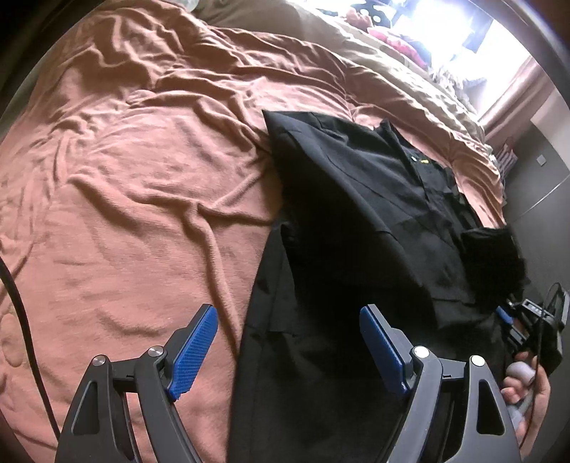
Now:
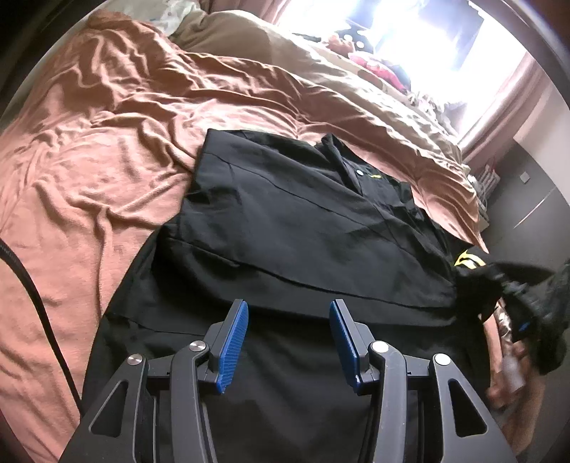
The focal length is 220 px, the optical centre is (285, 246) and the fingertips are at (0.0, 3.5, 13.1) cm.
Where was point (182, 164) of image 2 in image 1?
[265, 148]
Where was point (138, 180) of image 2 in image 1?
[222, 168]
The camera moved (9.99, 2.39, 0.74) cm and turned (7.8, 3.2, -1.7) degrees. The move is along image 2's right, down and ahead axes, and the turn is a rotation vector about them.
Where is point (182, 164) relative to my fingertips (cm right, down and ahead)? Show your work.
In image 1: (265, 148)
Lens distortion: too large to triangulate
Depth ~ 24.7 cm
Right of the camera ~ -13.2 cm
Down from the camera ~ -10.6 cm
Offset = (right, down, depth) - fingertips = (-13.2, -10.6, 24.7) - (0.0, 3.5, 13.1) = (-13.2, -14.1, 11.6) cm
If I closed now, would that point be between the fingertips? no
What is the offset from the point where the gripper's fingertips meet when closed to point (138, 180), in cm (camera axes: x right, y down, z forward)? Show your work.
In image 1: (222, 168)
Lens distortion: too large to triangulate
Depth ~ 21.2 cm
Right of the camera ~ -17.6 cm
Down from the camera ~ -7.9 cm
Offset = (right, down, depth) - fingertips = (-17.6, -7.9, 21.2) - (0.0, 3.5, 13.1) = (-17.6, -11.4, 8.1) cm
If I closed now, would that point be between the fingertips? no
